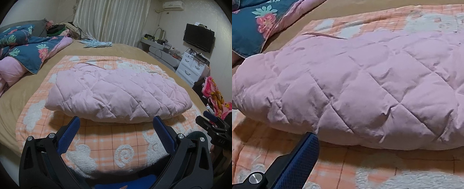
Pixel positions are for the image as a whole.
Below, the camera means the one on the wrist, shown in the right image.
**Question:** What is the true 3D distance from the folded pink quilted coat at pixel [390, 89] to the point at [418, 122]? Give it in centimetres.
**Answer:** 6.0 centimeters

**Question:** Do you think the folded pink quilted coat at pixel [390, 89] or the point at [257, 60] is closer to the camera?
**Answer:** The folded pink quilted coat at pixel [390, 89]

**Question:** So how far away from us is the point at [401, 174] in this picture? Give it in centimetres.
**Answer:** 26.4 centimeters

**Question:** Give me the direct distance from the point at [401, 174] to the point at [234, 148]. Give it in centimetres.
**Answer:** 34.7 centimeters

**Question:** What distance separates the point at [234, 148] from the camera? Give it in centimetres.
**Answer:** 38.5 centimeters

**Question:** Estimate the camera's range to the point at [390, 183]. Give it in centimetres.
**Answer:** 26.2 centimeters

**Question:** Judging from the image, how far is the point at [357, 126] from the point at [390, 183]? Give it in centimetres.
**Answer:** 9.3 centimeters

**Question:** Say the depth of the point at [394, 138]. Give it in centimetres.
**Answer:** 25.3 centimeters

